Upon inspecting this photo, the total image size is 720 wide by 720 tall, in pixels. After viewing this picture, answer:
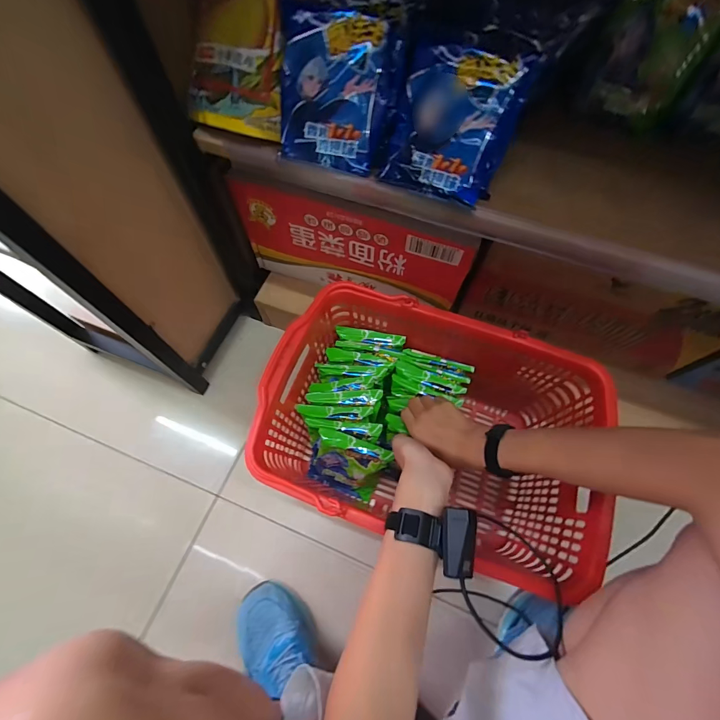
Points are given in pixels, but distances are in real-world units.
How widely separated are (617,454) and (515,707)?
26.9 centimetres

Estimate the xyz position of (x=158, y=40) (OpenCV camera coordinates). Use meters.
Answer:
(-0.250, -0.396, 0.435)

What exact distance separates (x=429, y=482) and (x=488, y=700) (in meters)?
0.230

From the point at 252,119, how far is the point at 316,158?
0.094 metres

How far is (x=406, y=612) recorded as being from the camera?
1.192 feet

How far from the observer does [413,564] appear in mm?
388

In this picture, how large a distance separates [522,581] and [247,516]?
0.482 meters

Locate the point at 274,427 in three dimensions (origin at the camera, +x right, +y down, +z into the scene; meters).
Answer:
(-0.132, 0.104, 0.540)

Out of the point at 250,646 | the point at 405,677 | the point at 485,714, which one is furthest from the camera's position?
the point at 250,646

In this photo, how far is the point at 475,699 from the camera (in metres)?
0.390

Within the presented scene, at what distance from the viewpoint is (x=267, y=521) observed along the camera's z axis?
67.7 cm

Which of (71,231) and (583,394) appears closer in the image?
(71,231)

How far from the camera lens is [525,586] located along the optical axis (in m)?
0.429

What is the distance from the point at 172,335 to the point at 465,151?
542 millimetres

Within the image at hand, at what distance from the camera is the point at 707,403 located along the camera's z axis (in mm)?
648

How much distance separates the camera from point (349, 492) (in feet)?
2.199

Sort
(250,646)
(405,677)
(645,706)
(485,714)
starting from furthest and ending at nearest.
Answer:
(250,646) → (485,714) → (405,677) → (645,706)

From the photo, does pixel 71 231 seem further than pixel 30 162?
Yes

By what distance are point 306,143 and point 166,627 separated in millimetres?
765

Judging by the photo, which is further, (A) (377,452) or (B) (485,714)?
(A) (377,452)

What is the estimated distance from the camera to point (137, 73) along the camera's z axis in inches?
14.58

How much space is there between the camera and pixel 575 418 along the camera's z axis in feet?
1.861

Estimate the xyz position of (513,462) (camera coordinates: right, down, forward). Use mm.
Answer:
(186, 124, 426)
